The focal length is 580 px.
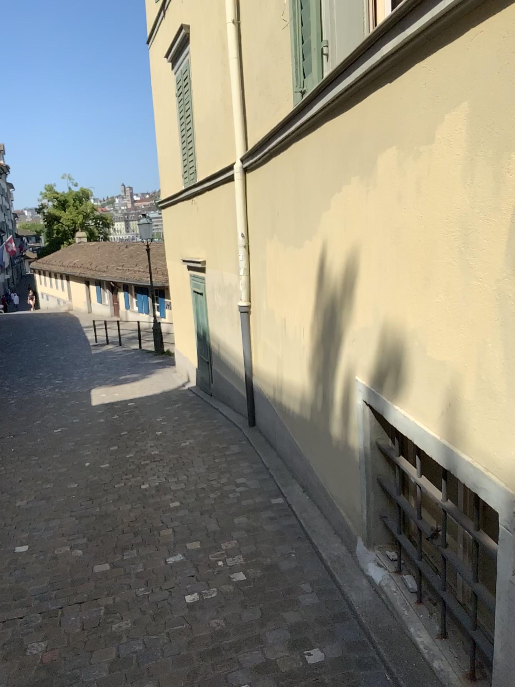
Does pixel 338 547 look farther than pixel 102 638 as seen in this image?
Yes

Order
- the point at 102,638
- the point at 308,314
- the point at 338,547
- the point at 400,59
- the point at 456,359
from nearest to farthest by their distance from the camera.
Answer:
the point at 456,359 < the point at 400,59 < the point at 102,638 < the point at 338,547 < the point at 308,314

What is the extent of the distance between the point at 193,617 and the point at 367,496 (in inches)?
39.4

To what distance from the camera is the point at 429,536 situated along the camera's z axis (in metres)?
2.36

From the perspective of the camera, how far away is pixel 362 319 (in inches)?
103

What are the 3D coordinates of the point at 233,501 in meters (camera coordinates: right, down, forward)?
(-0.18, 1.15, 4.13)

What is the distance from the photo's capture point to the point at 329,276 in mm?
3109

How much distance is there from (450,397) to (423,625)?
1041 millimetres

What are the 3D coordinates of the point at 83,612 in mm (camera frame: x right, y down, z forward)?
(-868, 1337, 2848)

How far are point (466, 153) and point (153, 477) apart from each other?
3.96 m

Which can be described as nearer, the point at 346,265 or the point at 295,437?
the point at 346,265

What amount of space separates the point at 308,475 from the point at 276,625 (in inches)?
65.4

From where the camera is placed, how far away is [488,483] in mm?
1608

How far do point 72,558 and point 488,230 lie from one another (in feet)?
10.1

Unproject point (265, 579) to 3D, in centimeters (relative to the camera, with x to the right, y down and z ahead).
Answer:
(4, 122, 294)

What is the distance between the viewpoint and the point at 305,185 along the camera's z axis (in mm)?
3543

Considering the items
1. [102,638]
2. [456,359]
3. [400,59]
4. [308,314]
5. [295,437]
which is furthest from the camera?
[295,437]

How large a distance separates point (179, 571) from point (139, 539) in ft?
1.97

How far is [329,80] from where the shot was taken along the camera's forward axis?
283cm

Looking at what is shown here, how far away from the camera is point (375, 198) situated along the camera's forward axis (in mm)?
2379

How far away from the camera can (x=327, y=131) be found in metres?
3.05

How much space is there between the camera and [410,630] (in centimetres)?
226

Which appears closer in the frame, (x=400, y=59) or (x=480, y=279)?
(x=480, y=279)
